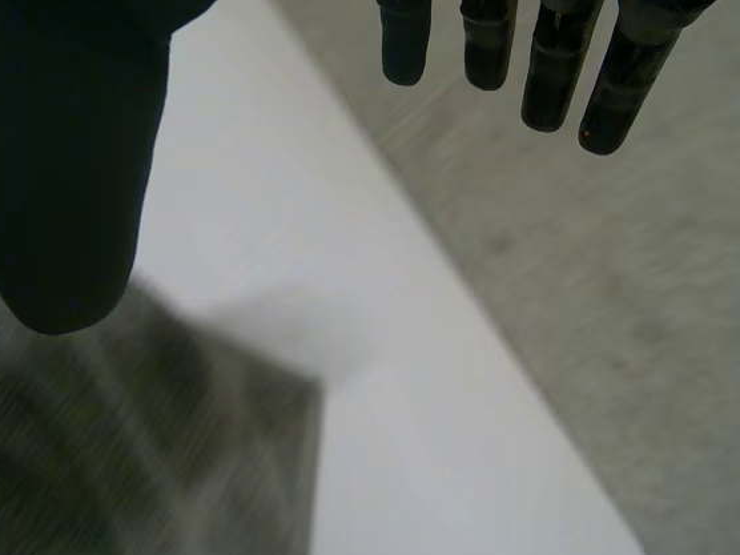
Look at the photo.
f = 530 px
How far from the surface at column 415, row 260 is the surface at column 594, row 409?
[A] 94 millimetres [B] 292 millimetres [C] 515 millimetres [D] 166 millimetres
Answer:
B
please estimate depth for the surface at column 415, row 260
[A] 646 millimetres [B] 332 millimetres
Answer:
A
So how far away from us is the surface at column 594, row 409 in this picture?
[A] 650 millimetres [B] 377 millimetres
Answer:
A
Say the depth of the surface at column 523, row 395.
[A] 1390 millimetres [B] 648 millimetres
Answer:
B
